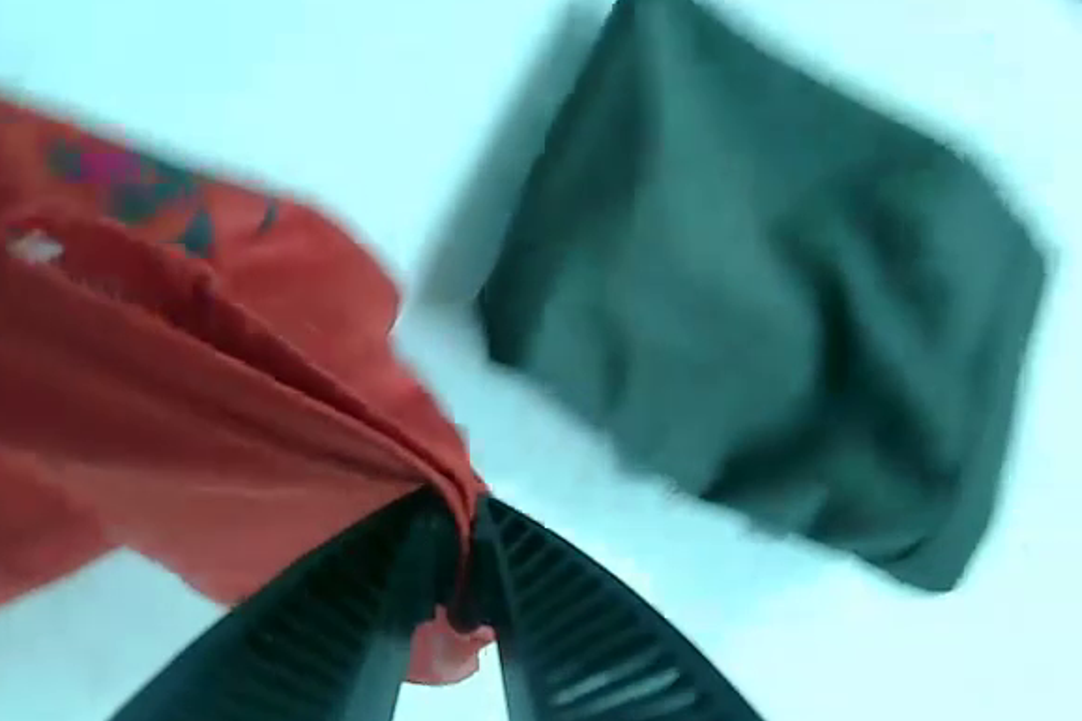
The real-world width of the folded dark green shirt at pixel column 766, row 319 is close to 17.6cm.
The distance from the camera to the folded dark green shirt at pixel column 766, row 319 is 25.5cm.
